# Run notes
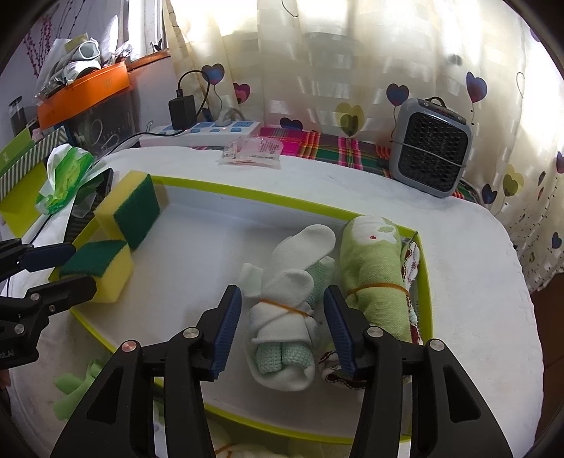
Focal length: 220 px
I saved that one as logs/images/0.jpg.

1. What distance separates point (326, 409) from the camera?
0.093 m
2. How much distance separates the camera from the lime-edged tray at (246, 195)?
0.175 m
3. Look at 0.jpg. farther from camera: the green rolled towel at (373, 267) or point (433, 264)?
Point (433, 264)
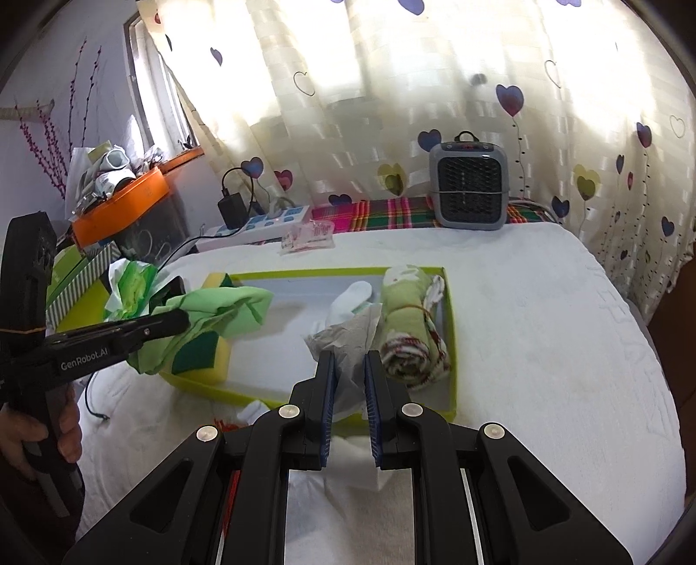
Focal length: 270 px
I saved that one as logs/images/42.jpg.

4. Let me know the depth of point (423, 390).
0.185 m
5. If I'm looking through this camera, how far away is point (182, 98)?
0.369 m
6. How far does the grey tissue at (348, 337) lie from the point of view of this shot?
0.125 m
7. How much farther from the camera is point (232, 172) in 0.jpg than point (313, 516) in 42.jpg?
0.132 m
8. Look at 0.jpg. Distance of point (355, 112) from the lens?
0.344 m
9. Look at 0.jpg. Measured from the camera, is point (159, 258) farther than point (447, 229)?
No
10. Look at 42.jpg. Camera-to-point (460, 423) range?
0.165 m
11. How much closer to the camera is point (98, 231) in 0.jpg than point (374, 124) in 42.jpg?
0.258 m
